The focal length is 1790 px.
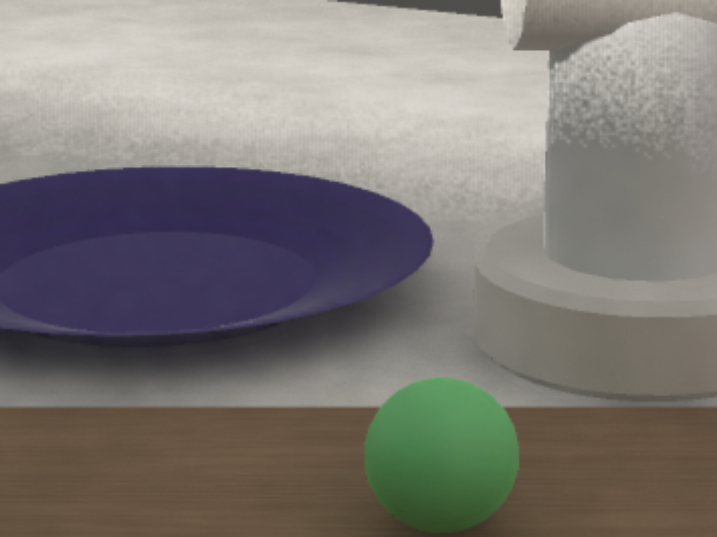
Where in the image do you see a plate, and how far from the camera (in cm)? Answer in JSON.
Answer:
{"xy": [148, 253], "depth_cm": 72.1}

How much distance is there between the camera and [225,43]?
1.146m

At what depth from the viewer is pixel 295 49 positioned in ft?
3.704

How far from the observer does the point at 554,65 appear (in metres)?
0.595

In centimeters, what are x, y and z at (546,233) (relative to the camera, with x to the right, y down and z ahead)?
(6.5, -1.2, 61.8)

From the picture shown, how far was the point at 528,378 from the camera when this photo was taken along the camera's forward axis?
59.7 cm

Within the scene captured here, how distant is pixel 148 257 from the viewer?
717 mm

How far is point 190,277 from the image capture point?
0.692 metres

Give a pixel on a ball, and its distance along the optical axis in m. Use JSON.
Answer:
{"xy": [441, 455], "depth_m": 0.469}

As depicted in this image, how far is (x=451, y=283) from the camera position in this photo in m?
0.697

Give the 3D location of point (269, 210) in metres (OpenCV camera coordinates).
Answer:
(-0.037, -0.024, 0.754)

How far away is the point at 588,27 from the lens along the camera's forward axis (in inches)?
22.29
